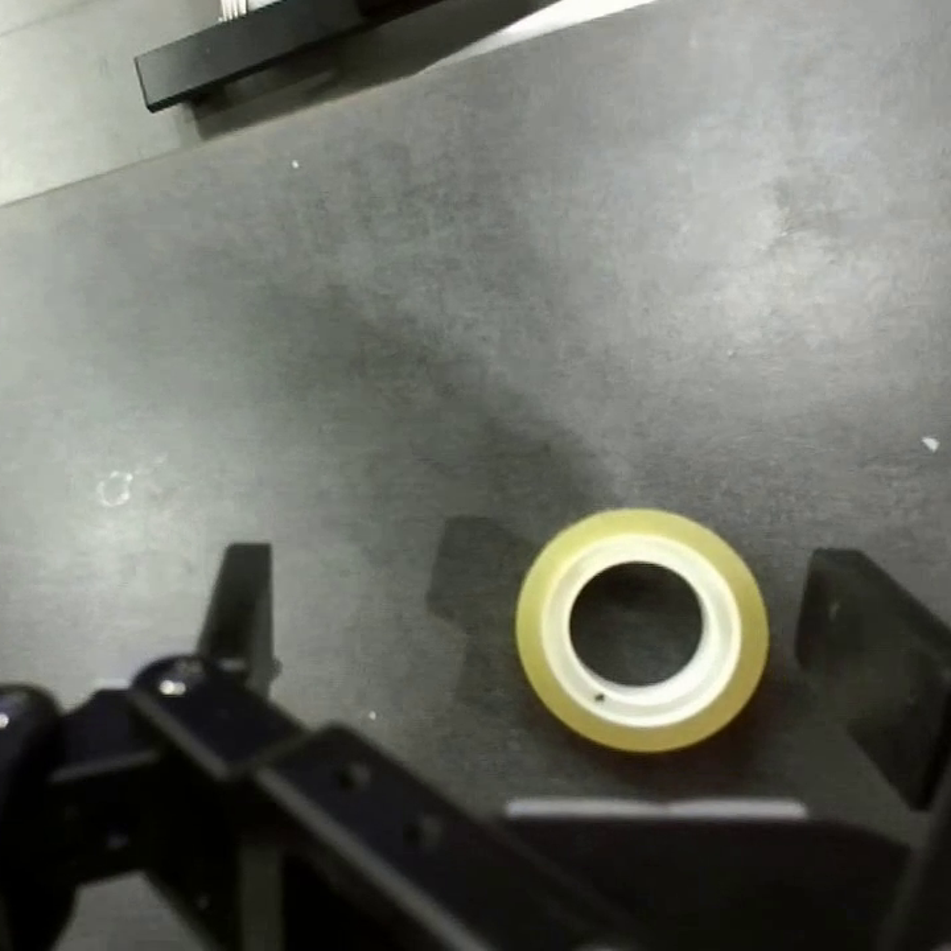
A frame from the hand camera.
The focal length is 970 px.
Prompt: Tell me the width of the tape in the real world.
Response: 4.7 cm.

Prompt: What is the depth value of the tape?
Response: 18.6 cm.

